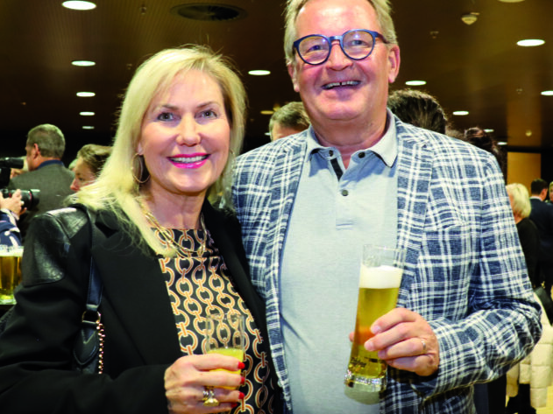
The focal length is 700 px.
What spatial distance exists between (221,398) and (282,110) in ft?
7.72

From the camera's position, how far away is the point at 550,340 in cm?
394

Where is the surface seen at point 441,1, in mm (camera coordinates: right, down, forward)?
(1385, -1732, 5766)

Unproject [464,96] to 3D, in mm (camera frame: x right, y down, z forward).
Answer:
(3017, -1768, 10983)

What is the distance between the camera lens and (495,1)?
576 centimetres

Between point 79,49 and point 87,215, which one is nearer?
point 87,215

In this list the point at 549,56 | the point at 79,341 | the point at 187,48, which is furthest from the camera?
the point at 549,56

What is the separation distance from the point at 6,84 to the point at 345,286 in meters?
10.4

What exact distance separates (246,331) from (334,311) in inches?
7.8

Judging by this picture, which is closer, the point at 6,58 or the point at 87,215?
the point at 87,215

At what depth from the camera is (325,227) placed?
64.0 inches

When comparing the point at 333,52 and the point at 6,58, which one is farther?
the point at 6,58

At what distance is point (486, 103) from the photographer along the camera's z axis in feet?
38.8

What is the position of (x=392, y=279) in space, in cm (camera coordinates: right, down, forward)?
(21, 13, 128)

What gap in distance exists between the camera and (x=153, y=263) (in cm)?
144

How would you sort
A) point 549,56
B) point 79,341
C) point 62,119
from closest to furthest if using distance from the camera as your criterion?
point 79,341, point 549,56, point 62,119

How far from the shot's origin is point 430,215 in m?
1.56

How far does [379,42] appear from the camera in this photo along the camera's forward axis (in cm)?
166

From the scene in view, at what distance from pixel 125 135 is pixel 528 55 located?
730 cm

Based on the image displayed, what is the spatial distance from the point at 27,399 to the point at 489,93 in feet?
33.9

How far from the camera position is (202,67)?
62.4 inches

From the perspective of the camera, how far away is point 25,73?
32.4 ft

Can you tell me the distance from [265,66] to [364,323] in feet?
26.2
